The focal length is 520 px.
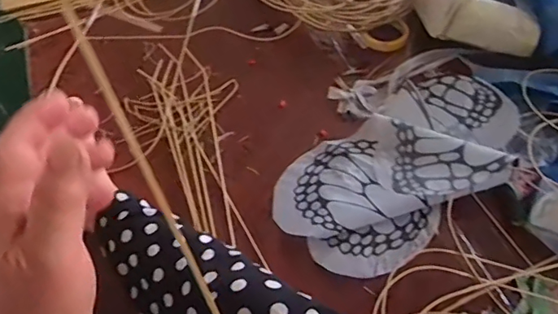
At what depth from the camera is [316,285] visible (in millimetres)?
731

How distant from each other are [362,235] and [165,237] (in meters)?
0.287

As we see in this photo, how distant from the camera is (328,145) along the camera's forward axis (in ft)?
2.909

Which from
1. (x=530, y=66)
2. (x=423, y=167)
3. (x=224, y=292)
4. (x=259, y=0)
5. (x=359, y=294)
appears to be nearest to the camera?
(x=224, y=292)

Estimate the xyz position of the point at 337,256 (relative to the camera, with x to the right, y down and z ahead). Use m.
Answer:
(0.085, 0.145, 0.761)

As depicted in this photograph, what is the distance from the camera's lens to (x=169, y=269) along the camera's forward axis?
26.43 inches

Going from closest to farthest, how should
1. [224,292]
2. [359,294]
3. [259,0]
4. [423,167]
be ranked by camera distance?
[224,292]
[359,294]
[423,167]
[259,0]

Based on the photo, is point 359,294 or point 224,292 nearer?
point 224,292

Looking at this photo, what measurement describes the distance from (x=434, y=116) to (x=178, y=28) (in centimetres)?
52.1

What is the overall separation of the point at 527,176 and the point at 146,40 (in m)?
0.744

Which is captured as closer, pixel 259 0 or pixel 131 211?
pixel 131 211

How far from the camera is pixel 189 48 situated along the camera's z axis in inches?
39.96

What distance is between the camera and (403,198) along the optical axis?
0.795 metres

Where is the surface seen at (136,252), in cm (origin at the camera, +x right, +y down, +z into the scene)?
(-19.4, 13.0, 71.1)

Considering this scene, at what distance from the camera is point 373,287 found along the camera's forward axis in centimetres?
73.7

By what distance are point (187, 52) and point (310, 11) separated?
26.6 centimetres

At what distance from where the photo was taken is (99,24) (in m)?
1.097

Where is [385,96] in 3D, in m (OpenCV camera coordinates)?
(0.190, -0.109, 0.936)

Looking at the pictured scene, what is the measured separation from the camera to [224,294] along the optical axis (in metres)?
0.584

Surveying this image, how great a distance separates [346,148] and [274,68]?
23.5 cm

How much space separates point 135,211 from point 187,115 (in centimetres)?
25.0

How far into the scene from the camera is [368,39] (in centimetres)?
104.8

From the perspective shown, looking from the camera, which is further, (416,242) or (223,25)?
(223,25)
